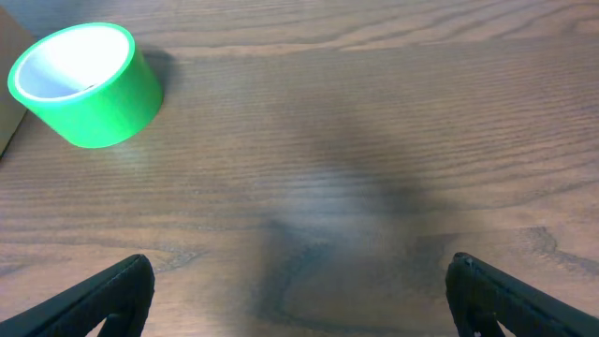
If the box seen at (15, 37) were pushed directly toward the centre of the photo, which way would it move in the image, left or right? right
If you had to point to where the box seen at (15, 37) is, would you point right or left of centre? left
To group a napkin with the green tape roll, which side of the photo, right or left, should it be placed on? left
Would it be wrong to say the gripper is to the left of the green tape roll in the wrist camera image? yes
